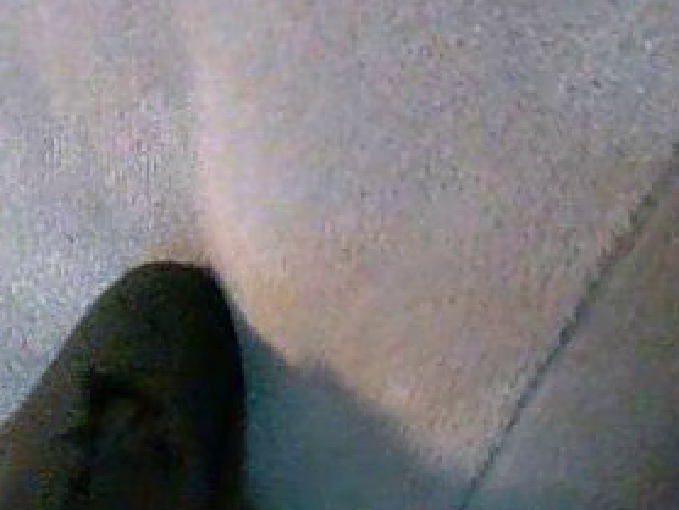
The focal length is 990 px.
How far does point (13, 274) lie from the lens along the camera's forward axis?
0.109 meters

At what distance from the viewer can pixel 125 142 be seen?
99 mm

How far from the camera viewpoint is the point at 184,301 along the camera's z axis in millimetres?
87

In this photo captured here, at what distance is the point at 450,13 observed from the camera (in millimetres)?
71

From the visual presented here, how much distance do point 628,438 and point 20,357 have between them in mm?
65

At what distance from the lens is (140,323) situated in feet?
0.272

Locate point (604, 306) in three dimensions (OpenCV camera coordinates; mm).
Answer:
(19, 4, 71)

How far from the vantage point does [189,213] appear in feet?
0.308

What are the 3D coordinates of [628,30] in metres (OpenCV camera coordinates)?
(0.020, -0.015, 0.066)

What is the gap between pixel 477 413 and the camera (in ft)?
0.253

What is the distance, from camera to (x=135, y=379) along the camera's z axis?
0.251 feet

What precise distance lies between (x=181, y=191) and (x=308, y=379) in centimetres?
2.2

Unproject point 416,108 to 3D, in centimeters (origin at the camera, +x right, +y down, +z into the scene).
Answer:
(0.6, -1.1, 7.3)

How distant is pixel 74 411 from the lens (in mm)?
72

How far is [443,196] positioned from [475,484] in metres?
0.024

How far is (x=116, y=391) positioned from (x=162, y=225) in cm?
2.5

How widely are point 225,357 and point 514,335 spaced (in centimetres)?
2.7

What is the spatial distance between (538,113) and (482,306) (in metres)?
0.015
